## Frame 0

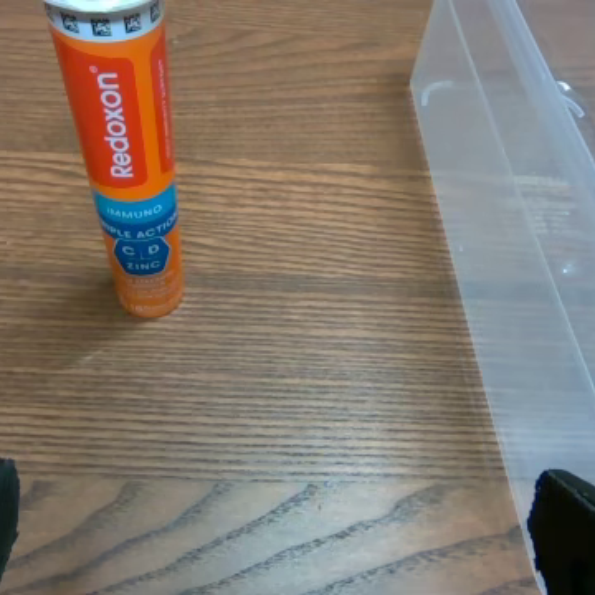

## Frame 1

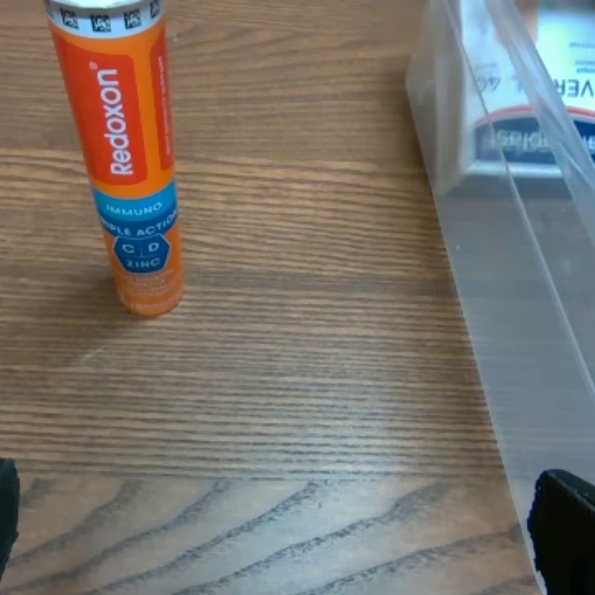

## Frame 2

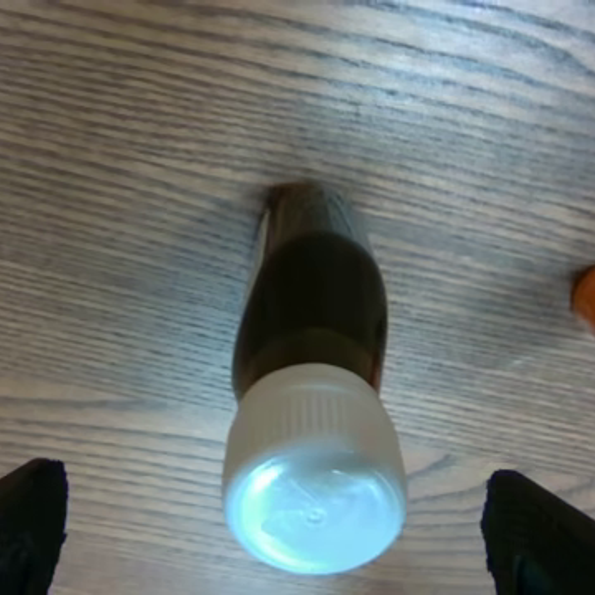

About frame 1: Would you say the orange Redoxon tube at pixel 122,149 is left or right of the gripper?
Left.

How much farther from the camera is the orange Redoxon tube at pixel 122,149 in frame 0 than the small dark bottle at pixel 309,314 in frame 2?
4.2cm.

